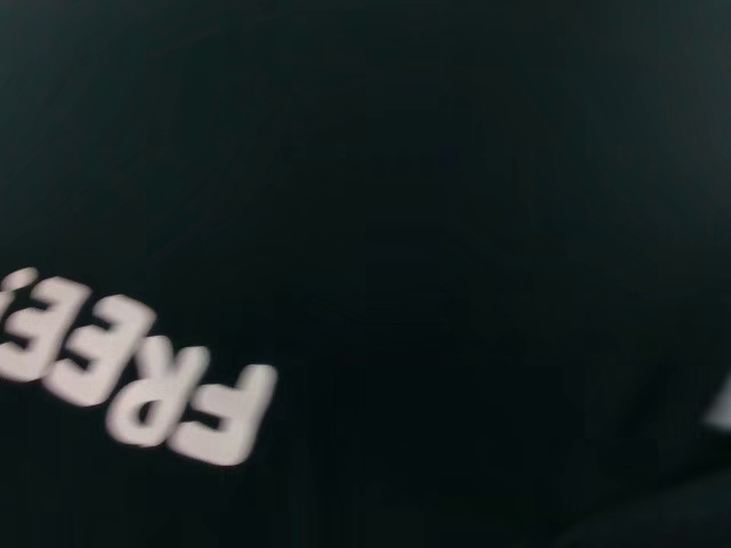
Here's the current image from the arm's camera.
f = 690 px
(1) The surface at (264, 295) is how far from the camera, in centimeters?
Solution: 33.9 cm.
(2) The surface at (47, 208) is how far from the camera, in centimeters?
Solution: 40.2 cm.
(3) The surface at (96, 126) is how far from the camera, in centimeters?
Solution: 42.8 cm.
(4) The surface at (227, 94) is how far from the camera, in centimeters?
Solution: 41.7 cm.
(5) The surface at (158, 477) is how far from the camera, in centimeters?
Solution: 30.2 cm.
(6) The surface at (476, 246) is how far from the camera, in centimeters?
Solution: 32.4 cm.
